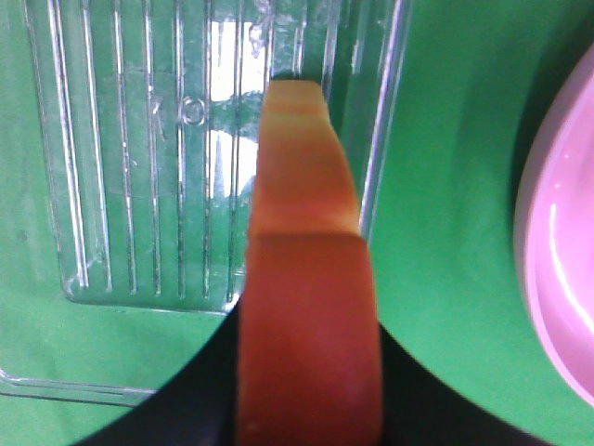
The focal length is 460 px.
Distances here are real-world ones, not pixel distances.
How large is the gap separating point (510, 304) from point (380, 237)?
2.74 inches

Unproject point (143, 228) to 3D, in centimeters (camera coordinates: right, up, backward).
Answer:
(-6.5, -1.1, -19.7)

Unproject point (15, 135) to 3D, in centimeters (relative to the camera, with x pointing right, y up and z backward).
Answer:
(-11.1, 2.7, -18.4)

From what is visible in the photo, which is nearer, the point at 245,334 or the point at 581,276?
the point at 245,334

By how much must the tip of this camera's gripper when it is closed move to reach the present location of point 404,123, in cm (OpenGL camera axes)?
(4.2, 6.3, -5.7)

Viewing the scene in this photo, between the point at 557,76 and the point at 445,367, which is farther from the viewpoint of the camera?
the point at 445,367

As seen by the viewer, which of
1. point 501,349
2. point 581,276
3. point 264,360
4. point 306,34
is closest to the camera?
point 264,360

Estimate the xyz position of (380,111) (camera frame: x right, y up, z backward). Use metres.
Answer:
(0.032, 0.035, -0.176)

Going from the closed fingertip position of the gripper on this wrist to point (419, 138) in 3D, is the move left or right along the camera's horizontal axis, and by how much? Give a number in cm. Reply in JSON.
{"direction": "right", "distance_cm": 4.9}

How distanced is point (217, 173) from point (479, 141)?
10.5 cm

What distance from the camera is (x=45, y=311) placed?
0.218m

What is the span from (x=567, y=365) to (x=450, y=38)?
5.42 inches

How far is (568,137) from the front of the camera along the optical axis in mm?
168

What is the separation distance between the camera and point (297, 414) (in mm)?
60

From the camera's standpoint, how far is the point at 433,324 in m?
0.216

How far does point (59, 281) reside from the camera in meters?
0.210

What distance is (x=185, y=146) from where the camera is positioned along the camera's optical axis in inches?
7.21

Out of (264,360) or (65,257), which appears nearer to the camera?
(264,360)

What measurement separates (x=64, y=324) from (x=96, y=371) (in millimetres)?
30

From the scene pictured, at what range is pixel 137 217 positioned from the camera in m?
0.195

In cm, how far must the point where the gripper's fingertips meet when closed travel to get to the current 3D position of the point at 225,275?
9.0

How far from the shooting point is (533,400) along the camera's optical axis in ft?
0.760

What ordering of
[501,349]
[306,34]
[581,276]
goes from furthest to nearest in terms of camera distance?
[501,349], [581,276], [306,34]

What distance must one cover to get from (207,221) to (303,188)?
119mm

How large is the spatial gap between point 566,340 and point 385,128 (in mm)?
116

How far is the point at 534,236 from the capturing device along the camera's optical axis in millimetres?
167

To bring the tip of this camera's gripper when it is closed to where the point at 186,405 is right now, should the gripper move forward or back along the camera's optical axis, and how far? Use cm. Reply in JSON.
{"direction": "back", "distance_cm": 5.2}
